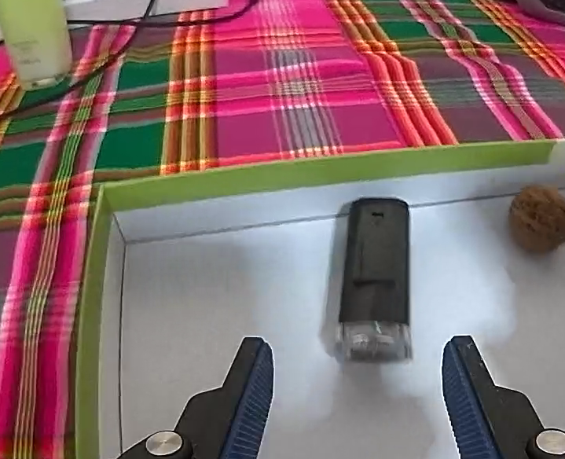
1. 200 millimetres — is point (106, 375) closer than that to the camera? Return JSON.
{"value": true}
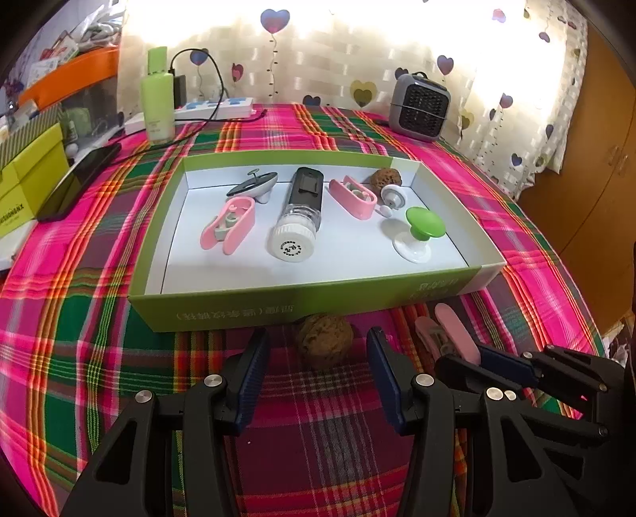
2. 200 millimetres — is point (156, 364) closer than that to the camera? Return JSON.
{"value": true}
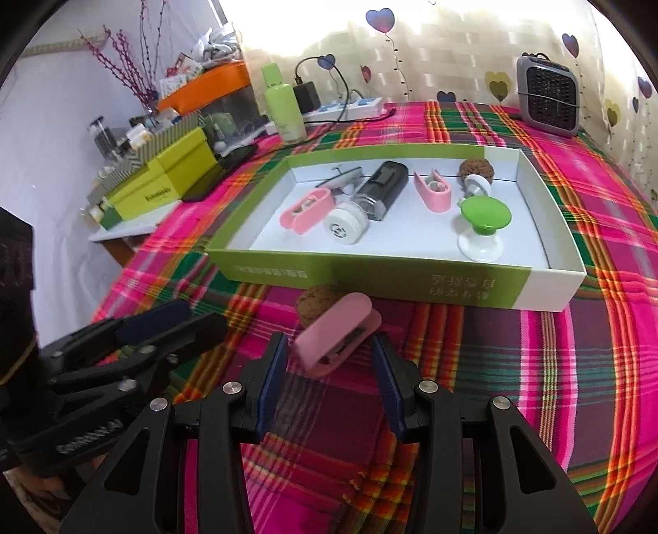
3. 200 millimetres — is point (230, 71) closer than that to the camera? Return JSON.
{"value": false}
